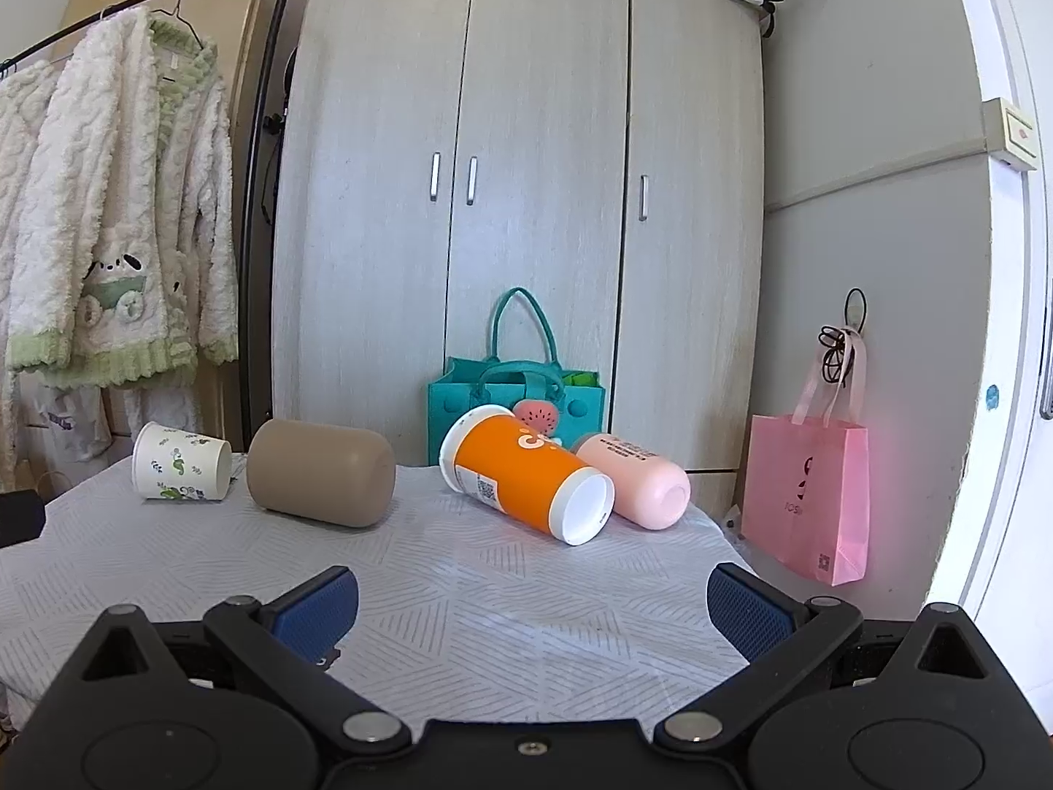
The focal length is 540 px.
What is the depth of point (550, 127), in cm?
96.3
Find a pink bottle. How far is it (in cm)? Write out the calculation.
Pixel: (652, 486)
Opposite edges: (614, 510), (644, 450)
Size in pixels = sqrt((644 - 614)^2 + (510 - 450)^2) = 67 px
Real size: about 5.6 cm
Distance from the camera = focal length * real size / size in pixels = 540 * 5.6 / 67 = 45.1 cm
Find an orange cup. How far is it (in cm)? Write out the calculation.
Pixel: (493, 460)
Opposite edges: (447, 433), (610, 511)
Size in pixels = sqrt((610 - 447)^2 + (511 - 433)^2) = 181 px
Real size: about 15.3 cm
Distance from the camera = focal length * real size / size in pixels = 540 * 15.3 / 181 = 45.6 cm
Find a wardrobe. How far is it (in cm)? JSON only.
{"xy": [501, 117], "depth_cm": 94.1}
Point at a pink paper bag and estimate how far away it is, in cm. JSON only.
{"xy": [805, 499], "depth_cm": 86.4}
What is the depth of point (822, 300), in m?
0.95
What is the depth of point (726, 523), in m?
1.20
